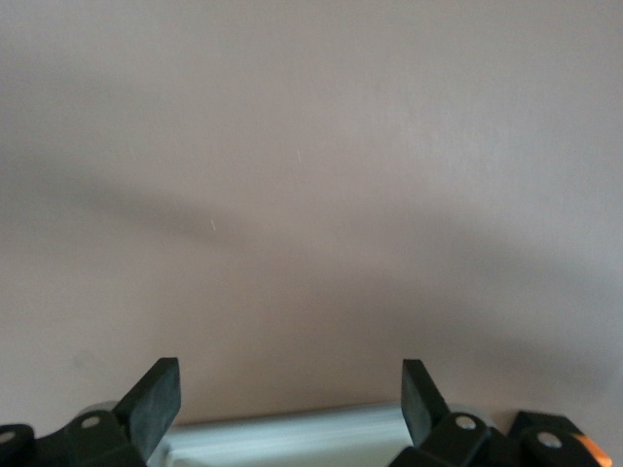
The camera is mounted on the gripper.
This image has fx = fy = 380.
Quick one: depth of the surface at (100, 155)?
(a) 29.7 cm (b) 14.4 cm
a
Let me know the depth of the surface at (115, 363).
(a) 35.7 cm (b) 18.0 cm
a
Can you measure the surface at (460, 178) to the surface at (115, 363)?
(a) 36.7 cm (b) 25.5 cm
a
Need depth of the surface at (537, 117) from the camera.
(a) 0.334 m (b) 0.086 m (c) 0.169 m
a
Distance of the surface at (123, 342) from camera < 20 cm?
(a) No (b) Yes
a
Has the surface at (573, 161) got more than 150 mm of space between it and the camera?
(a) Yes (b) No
a
